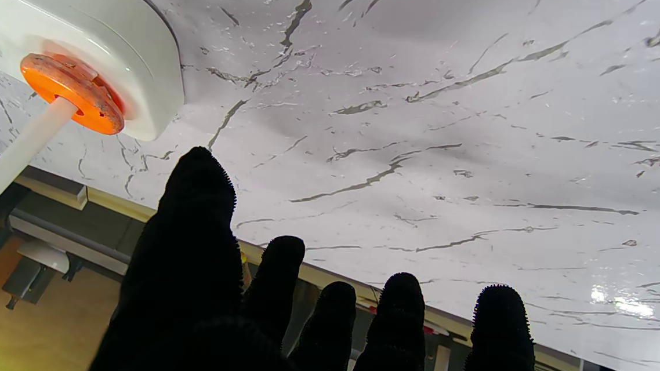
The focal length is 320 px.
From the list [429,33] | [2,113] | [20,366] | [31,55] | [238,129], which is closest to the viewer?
[429,33]

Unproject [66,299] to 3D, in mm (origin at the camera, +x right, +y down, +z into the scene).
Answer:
(-608, 263, 675)

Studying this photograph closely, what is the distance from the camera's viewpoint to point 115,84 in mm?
150

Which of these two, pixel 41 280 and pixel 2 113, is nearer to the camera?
pixel 2 113

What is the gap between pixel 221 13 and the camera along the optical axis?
138 mm

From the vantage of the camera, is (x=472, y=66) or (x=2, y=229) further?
(x=2, y=229)

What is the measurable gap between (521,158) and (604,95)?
39mm

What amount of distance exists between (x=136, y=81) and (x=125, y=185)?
36.8 cm

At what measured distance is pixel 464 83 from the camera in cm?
12.6

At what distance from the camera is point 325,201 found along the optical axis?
25.0 cm

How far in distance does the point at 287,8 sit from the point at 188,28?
0.058 metres

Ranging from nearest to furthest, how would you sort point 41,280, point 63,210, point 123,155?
point 123,155 → point 41,280 → point 63,210

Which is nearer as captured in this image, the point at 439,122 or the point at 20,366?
the point at 439,122

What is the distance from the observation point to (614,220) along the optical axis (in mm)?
158

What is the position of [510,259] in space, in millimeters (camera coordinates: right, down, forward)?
(123, 51, 223)

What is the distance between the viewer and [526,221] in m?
0.182

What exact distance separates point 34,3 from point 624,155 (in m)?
0.241

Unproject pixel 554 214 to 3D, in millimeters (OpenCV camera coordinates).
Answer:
(115, 15, 169)

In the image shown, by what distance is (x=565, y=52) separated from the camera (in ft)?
0.345

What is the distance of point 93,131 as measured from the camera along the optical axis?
315 millimetres

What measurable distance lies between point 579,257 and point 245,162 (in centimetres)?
22.9

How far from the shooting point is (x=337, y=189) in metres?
0.229

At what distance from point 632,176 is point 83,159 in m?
0.539
